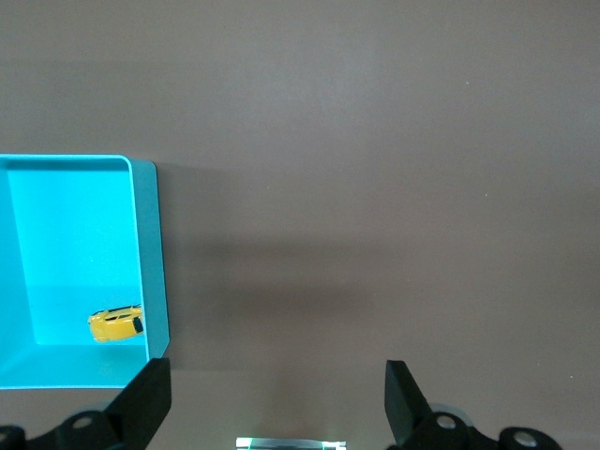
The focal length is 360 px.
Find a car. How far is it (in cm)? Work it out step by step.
Pixel: (117, 323)
Opposite edges: (113, 308), (119, 340)
Size in the image = sqrt((119 - 113)**2 + (340 - 308)**2) = 33 px
Physical size ~ 4.9 cm
Depth = focal length * physical size / size in the image = 360 * 4.9 / 33 = 53.5 cm
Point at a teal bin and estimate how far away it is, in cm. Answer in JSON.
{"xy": [82, 248], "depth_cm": 56.0}
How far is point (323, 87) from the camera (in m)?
0.515
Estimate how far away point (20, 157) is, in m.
0.467
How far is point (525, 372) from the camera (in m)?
0.630
